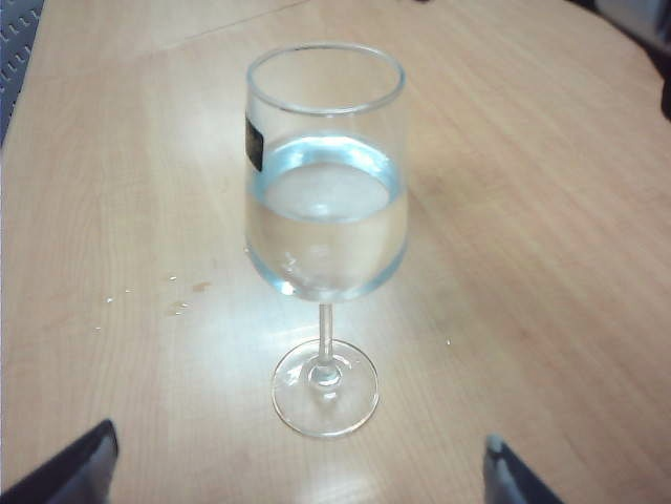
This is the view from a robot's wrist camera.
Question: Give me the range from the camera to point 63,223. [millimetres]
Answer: Looks like 433 millimetres.

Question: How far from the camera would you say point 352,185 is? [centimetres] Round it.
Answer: 18 centimetres from the camera.

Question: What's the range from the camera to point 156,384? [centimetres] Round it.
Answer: 32 centimetres, roughly.

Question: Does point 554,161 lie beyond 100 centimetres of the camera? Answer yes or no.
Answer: no

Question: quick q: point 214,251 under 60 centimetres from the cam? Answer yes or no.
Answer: yes

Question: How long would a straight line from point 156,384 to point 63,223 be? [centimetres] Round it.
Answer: It's about 20 centimetres.

